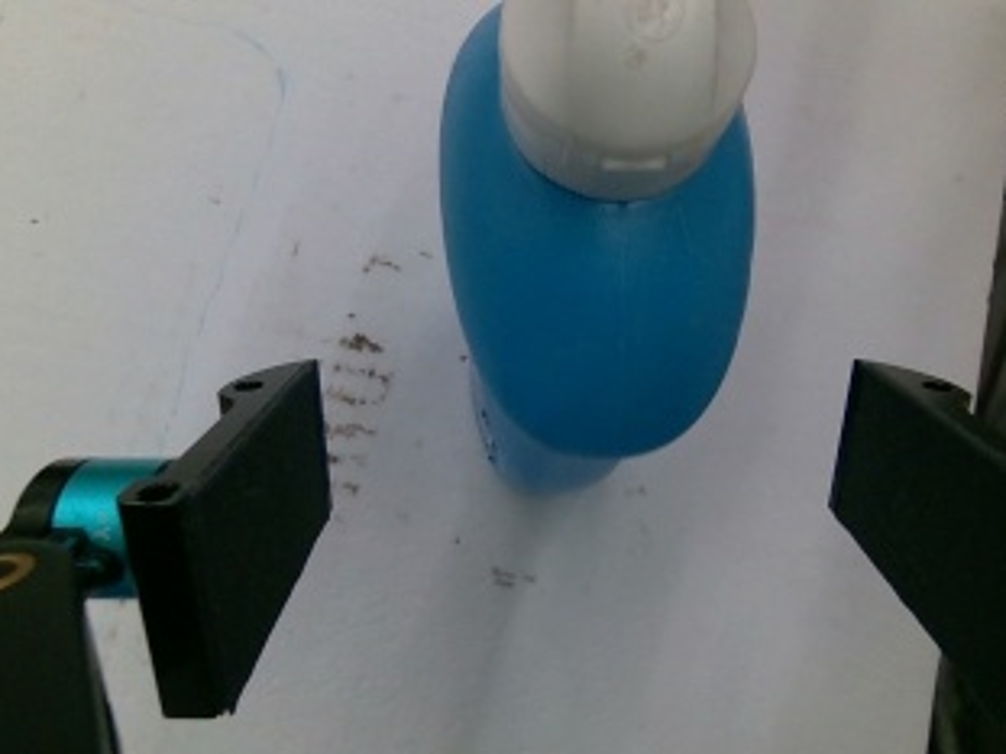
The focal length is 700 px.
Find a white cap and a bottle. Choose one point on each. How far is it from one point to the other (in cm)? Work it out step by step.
White cap: at (629, 72), depth ~ 8.2 cm
Bottle: at (593, 134), depth ~ 8.7 cm
Offset in the image plane ~ 0.7 cm
Depth offset = 8.7 - 8.2 = 0.5 cm
Distance = sqrt(offset in the image plane**2 + depth offset**2) = sqrt(0.7**2 + 0.5**2) = 0.9 cm
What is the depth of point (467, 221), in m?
0.111
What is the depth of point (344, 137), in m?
0.289
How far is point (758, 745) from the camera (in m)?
0.249
